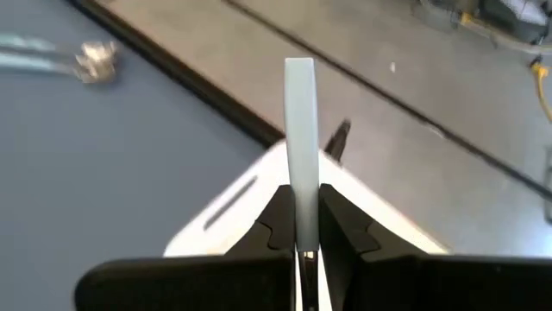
Prompt: The pale blue handle @ (301, 130) length in mm? A rough figure will do.
Response: 76 mm.

Prompt: From this photo, how wide is the pale blue handle @ (301, 130) in mm? A rough figure will do.
Response: 12 mm.

Prompt: What's the distance from my viewpoint to the pale blue handle @ (301, 130) in mm? A rough figure will do.
Response: 115 mm.

